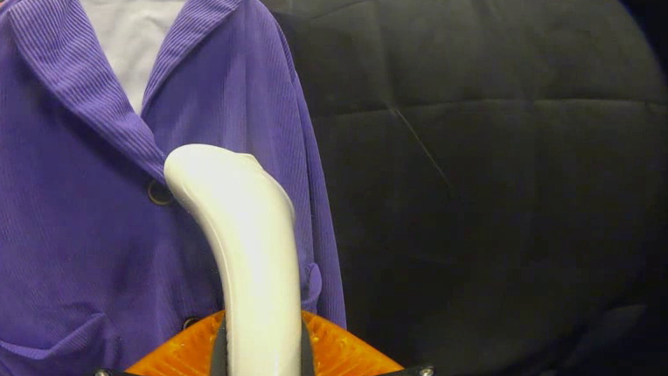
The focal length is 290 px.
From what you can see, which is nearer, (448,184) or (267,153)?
(267,153)

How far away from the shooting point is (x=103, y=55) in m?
0.132

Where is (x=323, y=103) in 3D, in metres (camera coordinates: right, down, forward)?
(-0.020, -0.269, 0.773)

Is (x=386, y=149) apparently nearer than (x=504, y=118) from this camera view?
No

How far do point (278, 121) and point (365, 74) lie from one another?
1.741ft

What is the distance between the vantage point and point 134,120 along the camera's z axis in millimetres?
143

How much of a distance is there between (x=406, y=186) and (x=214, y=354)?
57.5 cm

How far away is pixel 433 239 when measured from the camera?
580 millimetres

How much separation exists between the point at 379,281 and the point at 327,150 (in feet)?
1.313

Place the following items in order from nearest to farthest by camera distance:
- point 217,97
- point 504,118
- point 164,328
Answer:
point 164,328
point 217,97
point 504,118

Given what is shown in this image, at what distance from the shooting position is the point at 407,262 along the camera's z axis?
0.614m

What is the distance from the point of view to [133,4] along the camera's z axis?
0.530 feet

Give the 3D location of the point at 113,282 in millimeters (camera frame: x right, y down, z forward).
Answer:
(-143, 75, 140)

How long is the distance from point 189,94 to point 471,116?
52.4 cm

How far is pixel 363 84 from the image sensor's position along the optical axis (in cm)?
69.2

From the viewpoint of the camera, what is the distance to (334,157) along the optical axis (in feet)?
2.429

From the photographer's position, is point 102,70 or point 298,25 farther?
point 298,25

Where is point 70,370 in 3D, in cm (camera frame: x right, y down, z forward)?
(-17.9, 16.2, 9.7)

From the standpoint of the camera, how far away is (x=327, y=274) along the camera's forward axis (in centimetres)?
28.0

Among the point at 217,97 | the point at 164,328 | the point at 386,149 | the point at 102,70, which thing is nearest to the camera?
the point at 102,70

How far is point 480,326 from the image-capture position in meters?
0.514

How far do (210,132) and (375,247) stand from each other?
0.541 metres
